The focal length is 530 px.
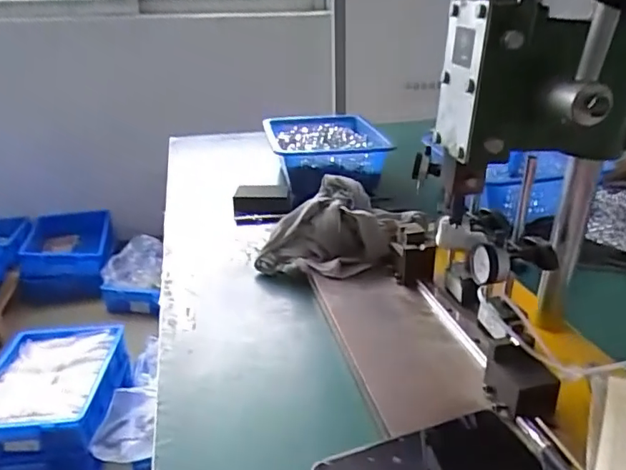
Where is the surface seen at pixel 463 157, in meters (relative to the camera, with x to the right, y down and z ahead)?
(0.129, -0.066, 0.451)

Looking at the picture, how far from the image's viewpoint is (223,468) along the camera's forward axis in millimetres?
524

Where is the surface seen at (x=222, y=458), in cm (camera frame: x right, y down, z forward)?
(-8.9, 21.9, 52.6)

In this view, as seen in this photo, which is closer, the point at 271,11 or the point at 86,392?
the point at 86,392

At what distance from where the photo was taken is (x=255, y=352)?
0.591 m

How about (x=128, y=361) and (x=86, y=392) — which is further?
(x=128, y=361)

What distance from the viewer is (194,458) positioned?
1.729 feet

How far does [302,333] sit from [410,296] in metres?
0.146

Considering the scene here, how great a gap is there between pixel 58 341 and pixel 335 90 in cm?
175.5

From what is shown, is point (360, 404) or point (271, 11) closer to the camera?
point (360, 404)

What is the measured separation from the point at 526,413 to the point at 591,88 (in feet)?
0.848

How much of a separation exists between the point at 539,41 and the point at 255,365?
0.410 metres

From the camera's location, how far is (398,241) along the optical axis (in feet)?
2.302

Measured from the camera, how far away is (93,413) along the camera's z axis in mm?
1455

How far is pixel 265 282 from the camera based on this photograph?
29.79 inches

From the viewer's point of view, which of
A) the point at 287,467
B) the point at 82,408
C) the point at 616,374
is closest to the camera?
the point at 616,374

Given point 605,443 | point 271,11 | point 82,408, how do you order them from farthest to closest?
point 271,11
point 82,408
point 605,443

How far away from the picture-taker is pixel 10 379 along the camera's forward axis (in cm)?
147.8

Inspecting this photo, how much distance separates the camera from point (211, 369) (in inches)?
22.63

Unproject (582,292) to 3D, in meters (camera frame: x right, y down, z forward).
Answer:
(0.373, 0.080, 0.724)

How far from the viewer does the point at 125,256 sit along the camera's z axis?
2282 millimetres

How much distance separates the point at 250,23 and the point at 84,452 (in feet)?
6.011

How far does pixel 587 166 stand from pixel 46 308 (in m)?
2.270
